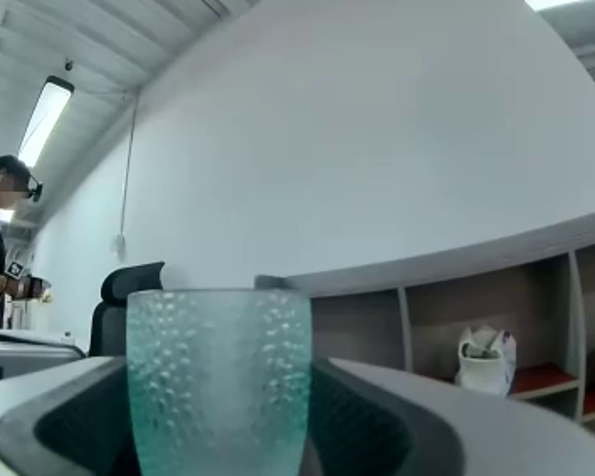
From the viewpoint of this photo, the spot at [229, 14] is 114.7 centimeters away.
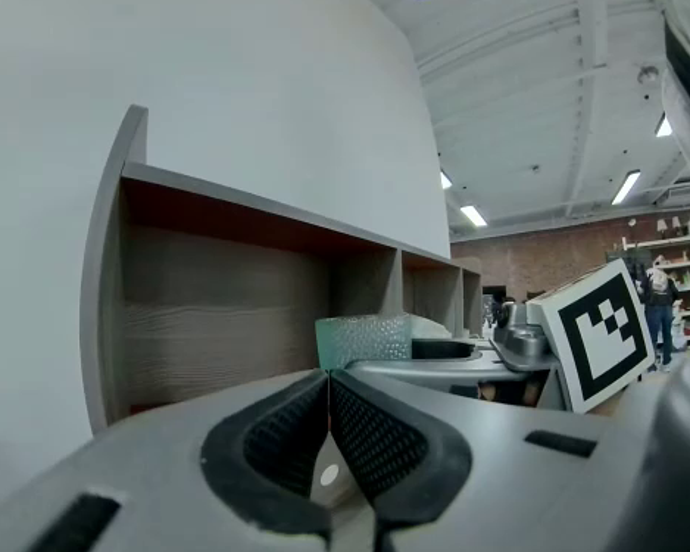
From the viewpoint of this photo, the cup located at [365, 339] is 16.3 centimeters away.
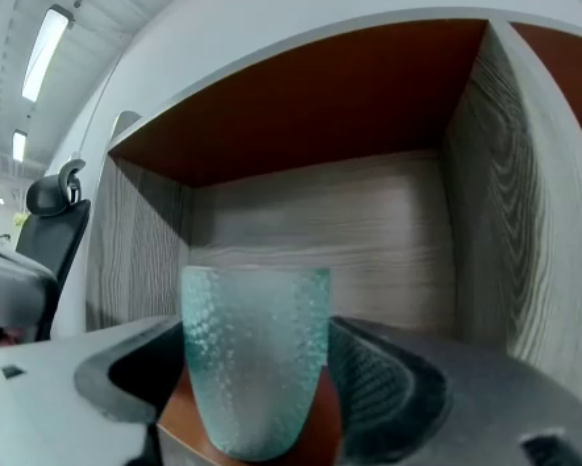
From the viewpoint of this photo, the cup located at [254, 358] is 7.0 centimeters away.
